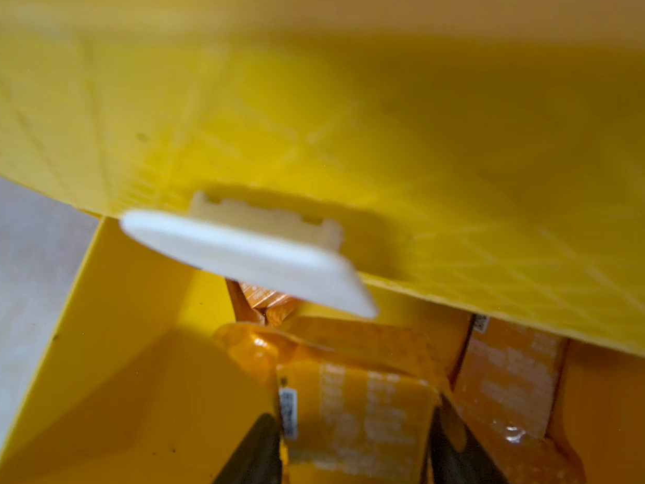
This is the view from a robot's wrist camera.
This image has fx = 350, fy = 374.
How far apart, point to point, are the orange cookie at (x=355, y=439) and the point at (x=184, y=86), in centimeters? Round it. ~7 centimeters.
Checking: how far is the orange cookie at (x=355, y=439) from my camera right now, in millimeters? ~78 millimeters.
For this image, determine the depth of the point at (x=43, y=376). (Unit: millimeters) ~127 millimeters.
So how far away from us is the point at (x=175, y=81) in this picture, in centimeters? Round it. ~4 centimeters.
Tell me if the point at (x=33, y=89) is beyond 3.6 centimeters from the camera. Yep.
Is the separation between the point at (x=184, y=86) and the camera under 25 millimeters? Nope.
